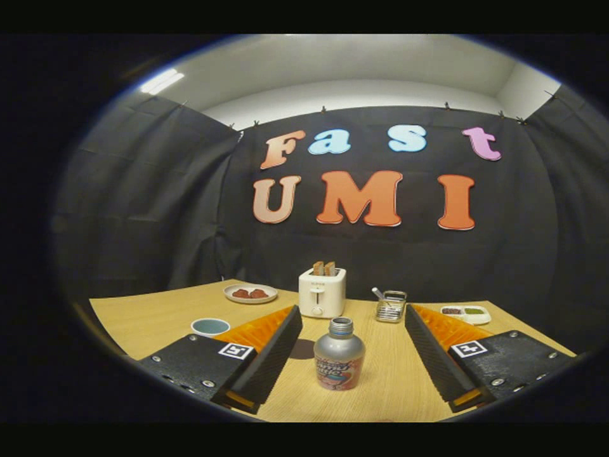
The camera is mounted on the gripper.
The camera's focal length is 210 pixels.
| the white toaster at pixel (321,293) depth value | 56.1cm |
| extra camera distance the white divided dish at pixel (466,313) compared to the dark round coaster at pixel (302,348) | 7.5cm |
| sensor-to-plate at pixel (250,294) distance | 77.5cm |
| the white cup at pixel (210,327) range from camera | 33.5cm |
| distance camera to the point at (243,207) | 113.6cm |
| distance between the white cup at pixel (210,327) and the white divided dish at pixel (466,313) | 72.7cm |
